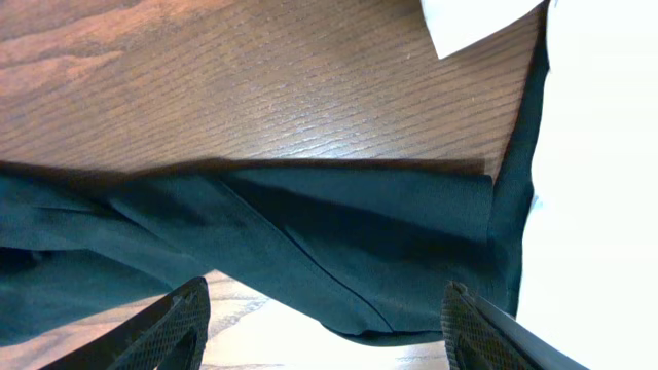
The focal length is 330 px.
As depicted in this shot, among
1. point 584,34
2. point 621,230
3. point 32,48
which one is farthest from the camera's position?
point 32,48

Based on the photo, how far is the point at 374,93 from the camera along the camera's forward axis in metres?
0.181

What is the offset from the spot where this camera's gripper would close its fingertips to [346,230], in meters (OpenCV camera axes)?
(0.013, -0.006, 0.110)

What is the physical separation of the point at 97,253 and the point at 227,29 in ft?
0.623

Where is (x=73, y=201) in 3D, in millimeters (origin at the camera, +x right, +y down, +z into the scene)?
(-170, 12, 222)

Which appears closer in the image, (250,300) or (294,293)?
(294,293)

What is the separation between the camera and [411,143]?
0.187 m

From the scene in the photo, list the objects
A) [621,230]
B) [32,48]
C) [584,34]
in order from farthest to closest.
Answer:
[32,48]
[621,230]
[584,34]

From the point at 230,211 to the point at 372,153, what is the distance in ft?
0.309

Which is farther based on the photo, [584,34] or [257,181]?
[257,181]

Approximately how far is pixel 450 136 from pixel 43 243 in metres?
0.285

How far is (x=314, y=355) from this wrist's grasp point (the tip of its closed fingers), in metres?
0.178

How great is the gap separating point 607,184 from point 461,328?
0.134m

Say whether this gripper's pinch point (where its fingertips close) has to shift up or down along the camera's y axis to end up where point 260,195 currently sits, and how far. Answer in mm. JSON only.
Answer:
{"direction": "up", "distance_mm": 27}

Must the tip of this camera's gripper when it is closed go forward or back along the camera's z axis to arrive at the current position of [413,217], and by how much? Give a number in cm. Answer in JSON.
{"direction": "forward", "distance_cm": 10.3}

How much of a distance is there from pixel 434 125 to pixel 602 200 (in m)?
0.092

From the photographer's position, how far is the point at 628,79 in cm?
14.9

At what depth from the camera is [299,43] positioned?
0.179m

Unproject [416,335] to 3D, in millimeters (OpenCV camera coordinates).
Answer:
(60, 100, 218)

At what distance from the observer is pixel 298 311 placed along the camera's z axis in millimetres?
225

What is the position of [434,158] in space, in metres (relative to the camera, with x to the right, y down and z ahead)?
(0.061, -0.014, 0.187)

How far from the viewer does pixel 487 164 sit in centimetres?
18.4

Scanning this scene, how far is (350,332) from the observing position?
0.737ft

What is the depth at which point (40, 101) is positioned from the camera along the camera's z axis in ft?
0.705

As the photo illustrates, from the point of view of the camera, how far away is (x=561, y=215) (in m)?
0.171

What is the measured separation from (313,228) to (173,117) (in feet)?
0.360

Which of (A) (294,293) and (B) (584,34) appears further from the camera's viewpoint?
(A) (294,293)
